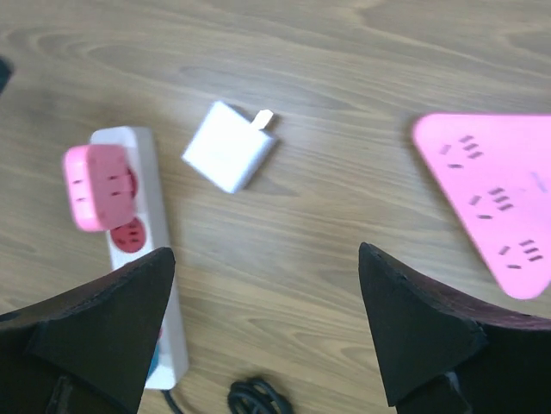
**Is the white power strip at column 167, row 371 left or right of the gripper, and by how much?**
Best guess: 3.9 in to the left.

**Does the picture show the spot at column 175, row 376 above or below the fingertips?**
The spot at column 175, row 376 appears below the fingertips in the picture.

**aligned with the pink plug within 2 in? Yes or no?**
No

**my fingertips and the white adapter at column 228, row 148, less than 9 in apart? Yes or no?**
Yes

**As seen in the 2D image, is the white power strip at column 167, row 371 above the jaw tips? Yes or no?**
No.

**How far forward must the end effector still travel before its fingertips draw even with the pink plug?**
3.8 in from the fingertips.

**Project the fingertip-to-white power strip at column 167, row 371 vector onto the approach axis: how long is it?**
0.3 in forward.

